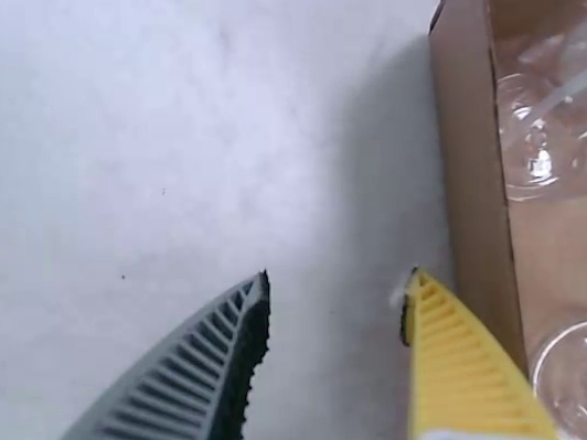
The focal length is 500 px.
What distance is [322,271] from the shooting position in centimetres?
15.9

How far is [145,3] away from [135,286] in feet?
0.30

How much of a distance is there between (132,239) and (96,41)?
0.07 m

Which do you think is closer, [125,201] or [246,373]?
[246,373]

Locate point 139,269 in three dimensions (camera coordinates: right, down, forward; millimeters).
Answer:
(-48, 16, 159)

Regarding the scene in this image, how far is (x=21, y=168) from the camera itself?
0.16 meters

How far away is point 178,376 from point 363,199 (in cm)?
8.6

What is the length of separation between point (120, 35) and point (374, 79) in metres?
0.08

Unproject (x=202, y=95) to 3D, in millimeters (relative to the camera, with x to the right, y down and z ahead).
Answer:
(-29, -40, 160)

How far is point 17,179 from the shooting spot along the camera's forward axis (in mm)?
159

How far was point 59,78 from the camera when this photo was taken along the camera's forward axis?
160 mm

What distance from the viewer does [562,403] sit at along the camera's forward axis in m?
0.15

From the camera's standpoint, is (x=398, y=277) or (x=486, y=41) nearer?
(x=486, y=41)

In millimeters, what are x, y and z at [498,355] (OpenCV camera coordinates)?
(40, 26, 98)

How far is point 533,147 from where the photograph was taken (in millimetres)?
155

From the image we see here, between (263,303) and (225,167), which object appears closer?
(263,303)

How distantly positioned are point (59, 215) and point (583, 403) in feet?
0.56

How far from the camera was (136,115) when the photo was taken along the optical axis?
0.16 m

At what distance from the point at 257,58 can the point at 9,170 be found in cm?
8.6

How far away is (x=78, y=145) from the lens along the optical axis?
16.0cm

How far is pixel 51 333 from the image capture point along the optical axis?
159 mm
